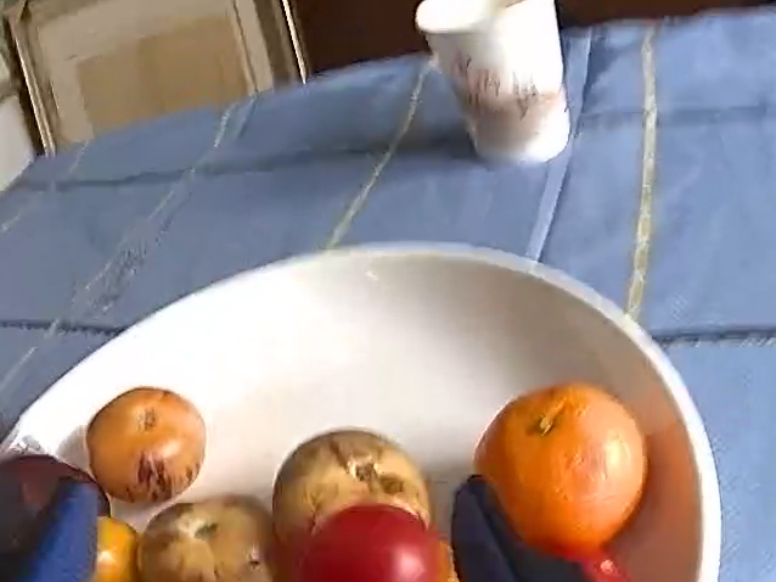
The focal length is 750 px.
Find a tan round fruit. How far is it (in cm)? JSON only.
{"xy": [147, 440], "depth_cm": 25.2}
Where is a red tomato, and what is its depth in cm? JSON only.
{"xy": [370, 561], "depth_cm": 13.9}
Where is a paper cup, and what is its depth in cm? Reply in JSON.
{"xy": [491, 33], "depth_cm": 33.0}
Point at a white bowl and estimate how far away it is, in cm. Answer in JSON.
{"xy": [404, 341], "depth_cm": 28.1}
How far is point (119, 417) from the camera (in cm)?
25.8
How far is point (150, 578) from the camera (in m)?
0.21
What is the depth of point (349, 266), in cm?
29.9
